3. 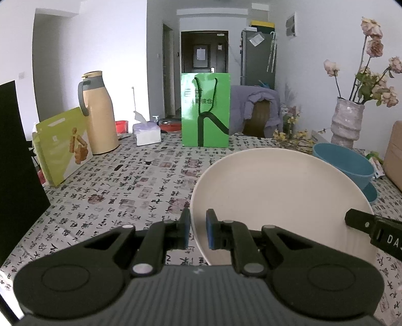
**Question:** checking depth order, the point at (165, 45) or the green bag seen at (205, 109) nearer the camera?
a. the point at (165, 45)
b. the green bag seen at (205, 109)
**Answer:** b

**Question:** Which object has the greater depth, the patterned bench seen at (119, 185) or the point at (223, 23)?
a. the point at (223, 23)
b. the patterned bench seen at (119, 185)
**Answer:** a

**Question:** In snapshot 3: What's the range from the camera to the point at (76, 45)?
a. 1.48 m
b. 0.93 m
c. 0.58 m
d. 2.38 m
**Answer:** d

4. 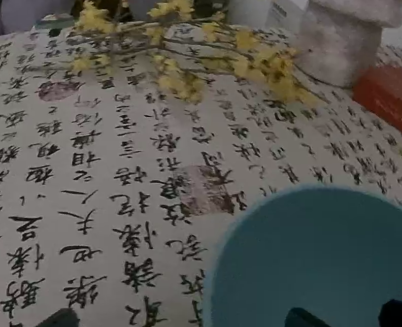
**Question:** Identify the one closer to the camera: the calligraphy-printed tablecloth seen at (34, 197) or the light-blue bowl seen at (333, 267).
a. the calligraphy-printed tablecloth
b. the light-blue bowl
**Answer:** b

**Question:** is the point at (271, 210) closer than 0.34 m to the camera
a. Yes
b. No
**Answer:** a

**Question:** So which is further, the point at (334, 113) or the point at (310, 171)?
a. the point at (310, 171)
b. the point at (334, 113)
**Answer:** b

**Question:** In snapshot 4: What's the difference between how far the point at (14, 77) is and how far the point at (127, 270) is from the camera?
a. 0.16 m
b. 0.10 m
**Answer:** a

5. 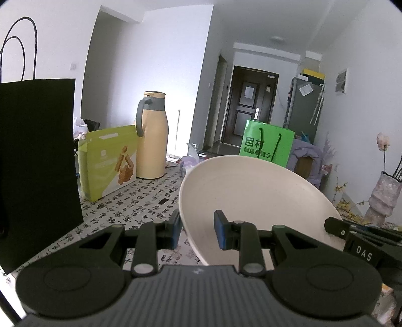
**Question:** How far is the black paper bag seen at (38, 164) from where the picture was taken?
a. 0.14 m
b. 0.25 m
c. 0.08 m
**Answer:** b

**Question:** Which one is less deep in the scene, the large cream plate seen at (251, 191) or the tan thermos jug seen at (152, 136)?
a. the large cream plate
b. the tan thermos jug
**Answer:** a

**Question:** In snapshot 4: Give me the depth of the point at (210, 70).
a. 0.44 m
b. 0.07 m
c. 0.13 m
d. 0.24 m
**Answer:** a

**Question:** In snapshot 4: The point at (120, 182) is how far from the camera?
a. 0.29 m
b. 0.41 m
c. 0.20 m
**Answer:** a

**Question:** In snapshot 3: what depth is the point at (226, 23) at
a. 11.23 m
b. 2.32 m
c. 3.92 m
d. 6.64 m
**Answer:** c

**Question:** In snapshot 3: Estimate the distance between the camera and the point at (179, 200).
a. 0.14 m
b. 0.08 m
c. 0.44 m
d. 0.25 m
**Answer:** c

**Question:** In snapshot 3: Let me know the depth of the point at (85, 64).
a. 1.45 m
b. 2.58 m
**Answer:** b

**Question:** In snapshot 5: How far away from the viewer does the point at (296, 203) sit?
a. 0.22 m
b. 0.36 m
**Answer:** a

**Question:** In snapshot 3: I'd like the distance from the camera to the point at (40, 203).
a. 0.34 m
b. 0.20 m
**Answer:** a

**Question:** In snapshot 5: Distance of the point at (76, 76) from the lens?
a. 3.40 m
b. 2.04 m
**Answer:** b

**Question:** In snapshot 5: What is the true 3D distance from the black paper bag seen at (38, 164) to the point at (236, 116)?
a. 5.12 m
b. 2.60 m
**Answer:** a

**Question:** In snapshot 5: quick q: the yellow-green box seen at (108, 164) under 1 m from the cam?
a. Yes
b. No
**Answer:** a

